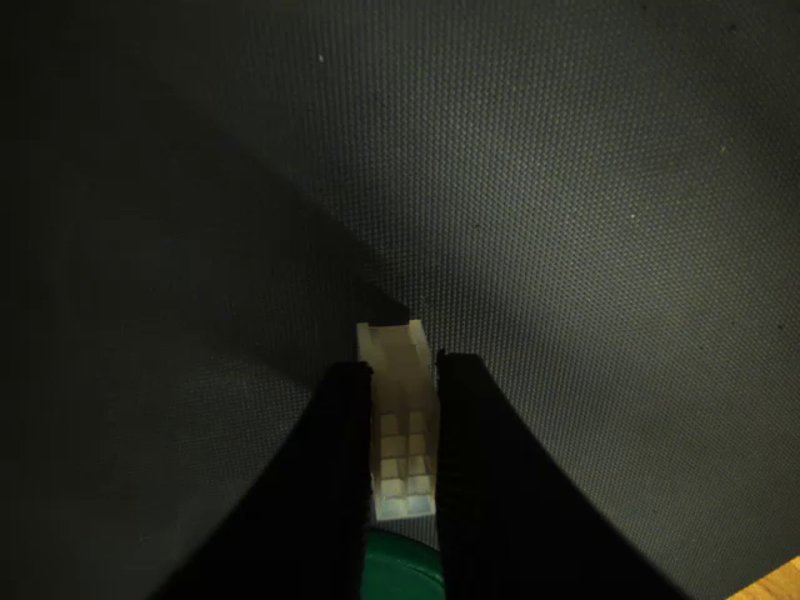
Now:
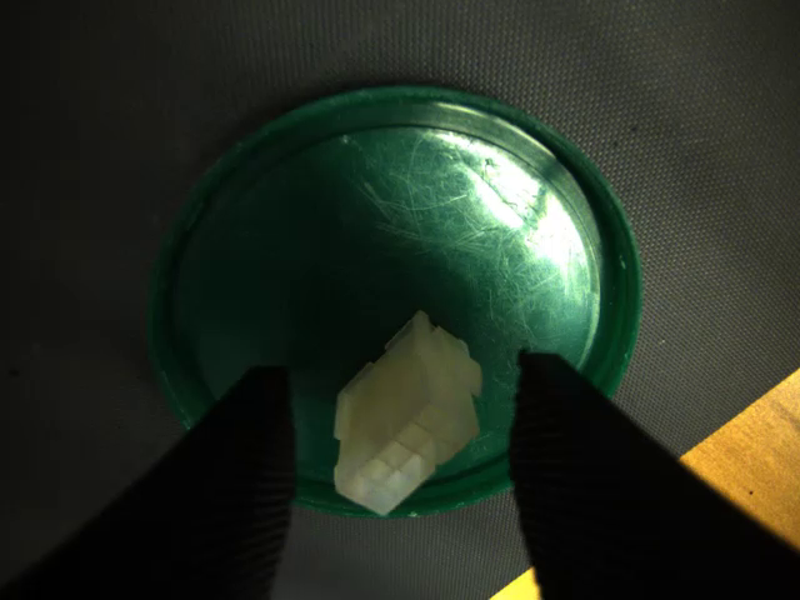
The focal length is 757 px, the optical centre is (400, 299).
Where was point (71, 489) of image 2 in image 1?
out of view
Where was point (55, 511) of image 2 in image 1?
out of view
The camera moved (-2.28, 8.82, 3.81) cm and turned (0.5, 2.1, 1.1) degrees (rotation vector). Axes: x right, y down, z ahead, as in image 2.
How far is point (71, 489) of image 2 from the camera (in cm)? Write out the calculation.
Match in image 1: out of view, so can't triangulate
Depth ≈ 16.2 cm
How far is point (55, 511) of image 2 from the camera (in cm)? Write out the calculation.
Match in image 1: out of view, so can't triangulate
Depth ≈ 16.5 cm
